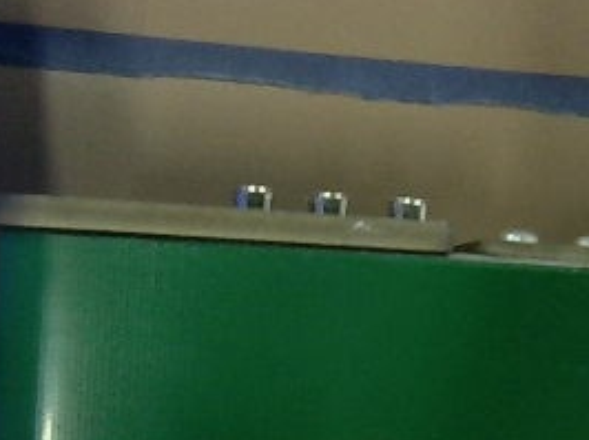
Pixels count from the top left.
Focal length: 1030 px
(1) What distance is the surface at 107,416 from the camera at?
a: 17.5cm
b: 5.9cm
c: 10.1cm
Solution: a
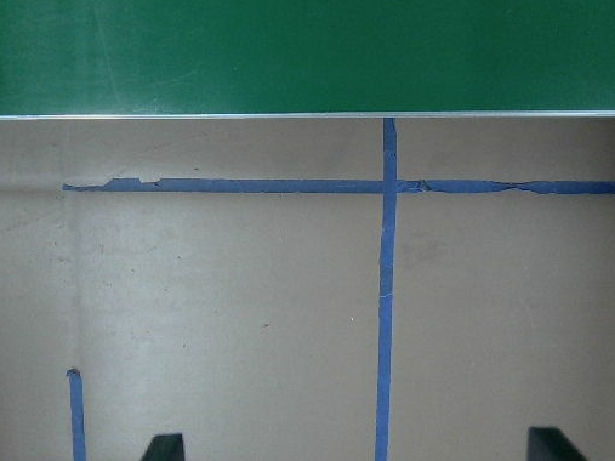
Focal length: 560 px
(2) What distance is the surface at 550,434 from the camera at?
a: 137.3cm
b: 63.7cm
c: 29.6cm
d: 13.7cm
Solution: d
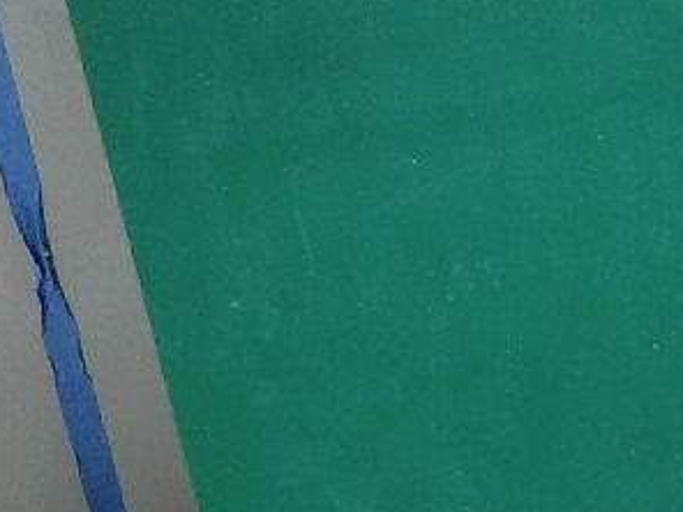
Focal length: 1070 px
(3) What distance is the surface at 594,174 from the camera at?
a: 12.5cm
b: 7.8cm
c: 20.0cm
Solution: c
